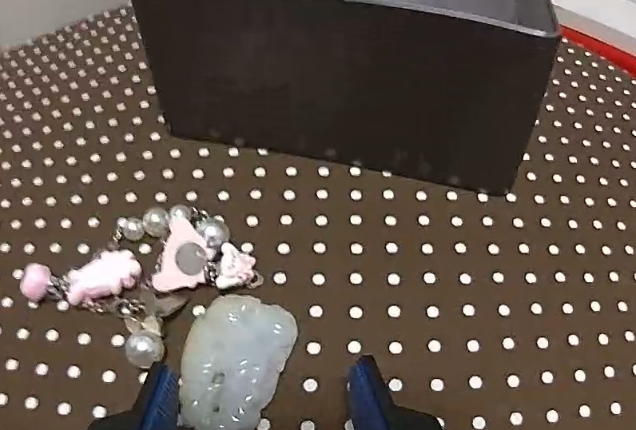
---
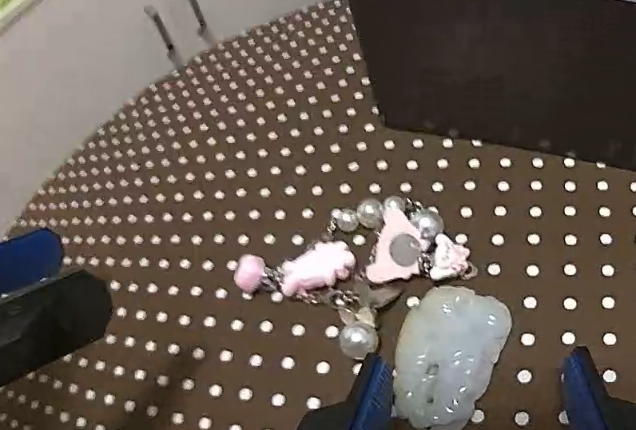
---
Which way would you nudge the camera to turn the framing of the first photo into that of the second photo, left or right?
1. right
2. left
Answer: 2
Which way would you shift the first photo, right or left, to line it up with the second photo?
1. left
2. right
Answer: 2
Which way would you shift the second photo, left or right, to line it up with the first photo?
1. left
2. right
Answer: 1
